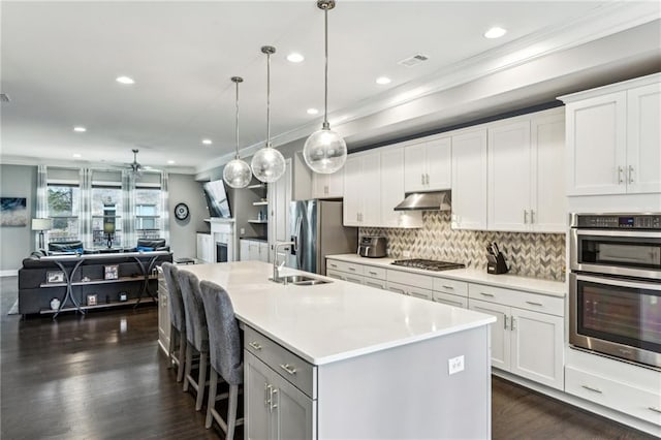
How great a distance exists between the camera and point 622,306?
2686 mm

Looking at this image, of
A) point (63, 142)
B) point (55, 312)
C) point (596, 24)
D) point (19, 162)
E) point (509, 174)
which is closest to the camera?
point (596, 24)

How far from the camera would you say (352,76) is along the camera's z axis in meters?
3.85

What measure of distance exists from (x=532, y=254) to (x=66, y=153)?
9.42 metres

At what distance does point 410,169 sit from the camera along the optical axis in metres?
4.70

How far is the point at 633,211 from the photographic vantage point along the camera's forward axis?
2.61m

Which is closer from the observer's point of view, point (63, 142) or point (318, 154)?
point (318, 154)

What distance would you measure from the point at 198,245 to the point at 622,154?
10528 mm

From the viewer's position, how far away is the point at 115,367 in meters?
3.79

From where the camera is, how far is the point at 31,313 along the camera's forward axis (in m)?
5.64

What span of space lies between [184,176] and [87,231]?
2.92 meters

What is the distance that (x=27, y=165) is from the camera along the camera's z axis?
9.40 meters

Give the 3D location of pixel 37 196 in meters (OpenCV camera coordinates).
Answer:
(-7.13, -0.57, 9.41)

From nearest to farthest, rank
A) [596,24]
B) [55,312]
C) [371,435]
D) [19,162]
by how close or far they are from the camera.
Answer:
1. [371,435]
2. [596,24]
3. [55,312]
4. [19,162]

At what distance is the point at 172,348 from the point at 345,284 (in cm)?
187

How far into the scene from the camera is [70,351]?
4.24 metres

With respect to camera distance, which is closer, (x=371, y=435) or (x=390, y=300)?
(x=371, y=435)

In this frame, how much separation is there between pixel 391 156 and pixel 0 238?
9655 millimetres

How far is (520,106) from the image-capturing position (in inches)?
146

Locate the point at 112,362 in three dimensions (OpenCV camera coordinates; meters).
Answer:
(-2.22, 1.45, 3.93)

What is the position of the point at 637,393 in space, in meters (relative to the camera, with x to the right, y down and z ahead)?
(2.06, 1.16, 2.59)

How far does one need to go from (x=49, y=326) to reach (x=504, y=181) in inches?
234

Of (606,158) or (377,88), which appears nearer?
(606,158)
